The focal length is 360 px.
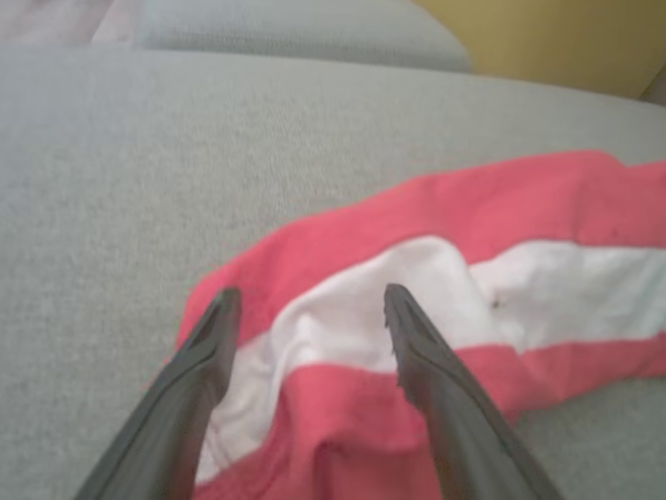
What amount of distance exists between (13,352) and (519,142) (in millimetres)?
335

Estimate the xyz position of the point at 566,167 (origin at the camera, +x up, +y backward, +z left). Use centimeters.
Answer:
(3.9, -17.7, -11.0)

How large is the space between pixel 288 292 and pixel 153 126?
0.174 metres

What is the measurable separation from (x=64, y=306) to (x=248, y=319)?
0.082m

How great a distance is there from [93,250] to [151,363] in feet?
0.203

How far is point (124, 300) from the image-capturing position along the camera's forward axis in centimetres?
14.1

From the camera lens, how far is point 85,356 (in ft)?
0.409

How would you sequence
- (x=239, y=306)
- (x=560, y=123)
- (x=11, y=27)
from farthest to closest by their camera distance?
1. (x=11, y=27)
2. (x=560, y=123)
3. (x=239, y=306)

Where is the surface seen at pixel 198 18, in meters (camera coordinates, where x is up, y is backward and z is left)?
(0.325, -0.503, 0.188)

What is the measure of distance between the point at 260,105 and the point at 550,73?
577 mm

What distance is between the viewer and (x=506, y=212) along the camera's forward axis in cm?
15.0

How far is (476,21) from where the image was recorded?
2.290 ft

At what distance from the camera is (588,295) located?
13.9 cm

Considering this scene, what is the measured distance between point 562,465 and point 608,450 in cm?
2.5

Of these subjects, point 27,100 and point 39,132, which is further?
point 27,100

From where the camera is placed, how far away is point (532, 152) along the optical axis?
286 millimetres

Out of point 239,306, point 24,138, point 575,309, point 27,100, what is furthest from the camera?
point 27,100

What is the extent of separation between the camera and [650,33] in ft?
1.972

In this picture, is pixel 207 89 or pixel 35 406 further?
pixel 207 89

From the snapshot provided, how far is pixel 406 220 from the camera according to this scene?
12.8 cm

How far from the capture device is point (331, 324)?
0.109m

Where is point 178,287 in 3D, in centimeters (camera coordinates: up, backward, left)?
(-1.6, -15.0, 6.6)

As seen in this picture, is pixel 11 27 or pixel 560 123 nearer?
pixel 560 123
